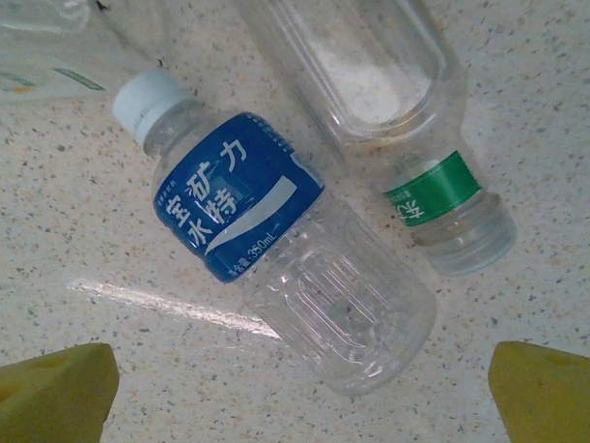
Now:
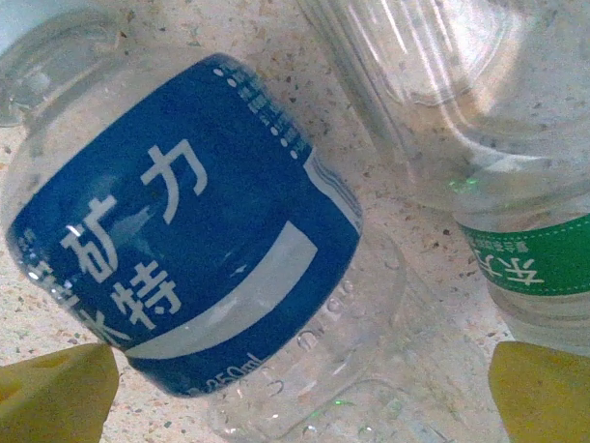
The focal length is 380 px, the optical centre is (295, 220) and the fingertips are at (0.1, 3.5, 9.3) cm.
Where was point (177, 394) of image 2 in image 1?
[232, 275]
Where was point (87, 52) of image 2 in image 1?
[187, 118]
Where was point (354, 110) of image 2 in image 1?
[325, 145]
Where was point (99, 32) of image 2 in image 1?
[193, 108]
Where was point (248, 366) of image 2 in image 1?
[267, 241]
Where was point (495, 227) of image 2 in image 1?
[394, 186]
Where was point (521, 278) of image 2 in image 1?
[414, 214]
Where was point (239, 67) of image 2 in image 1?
[258, 116]
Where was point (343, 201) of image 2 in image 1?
[311, 173]
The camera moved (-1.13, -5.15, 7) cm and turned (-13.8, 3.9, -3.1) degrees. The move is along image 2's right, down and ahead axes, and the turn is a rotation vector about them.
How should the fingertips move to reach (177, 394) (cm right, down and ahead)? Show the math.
Same point in image 1: (232, 275)
Lens distortion: small
With the camera's turn undone = (232, 275) rotated by (13.8, -3.9, 3.1) degrees = (205, 179)
Disparity in y = 179 - 394 = -215 px
Pixels from centre = 179 - 220 = -41 px
Depth = (focal length · move down - pixels from centre · move ahead) / disparity = (380 · (-5.15) - (-41) · 7) / (-215) = (-1957 - (-287)) / (-215) = -1670 / (-215) = 7.8 cm
Right of the camera = (x - centre x) · depth / focal length = (177 - 295) · 7.8 / 380 = -2.4 cm
Down from the camera = (y - centre y) · depth / focal length = (394 - 220) · 7.8 / 380 = 3.6 cm
From the fingertips = (right, down, depth) - fingertips = (-2.4, 3.6, 7.8) - (0.1, 3.5, 9.3) = (-2.5, 0.1, -1.5) cm
Between the fingers? maybe
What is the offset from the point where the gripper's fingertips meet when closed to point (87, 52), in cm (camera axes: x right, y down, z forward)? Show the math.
Same point in image 1: (187, 118)
Lens distortion: small
With the camera's turn undone = (187, 118) rotated by (13.8, -3.9, 3.1) degrees = (154, -1)
Disparity in x = 154 - 87 = 67 px
Pixels from centre = 154 - 295 = -141 px
Depth = (focal length · move right - pixels from centre · move ahead) / disparity = (380 · (-1.13) - (-141) · 7) / 67 = (-429.4 - (-987)) / 67 = 557.6 / 67 = 8.3 cm
Right of the camera = (x - centre x) · depth / focal length = (87 - 295) · 8.3 / 380 = -4.5 cm
Down from the camera = (y - centre y) · depth / focal length = (52 - 220) · 8.3 / 380 = -3.7 cm
From the fingertips = (right, down, depth) - fingertips = (-4.5, -3.7, 8.3) - (0.1, 3.5, 9.3) = (-4.6, -7.2, -1.0) cm
Between the fingers? no
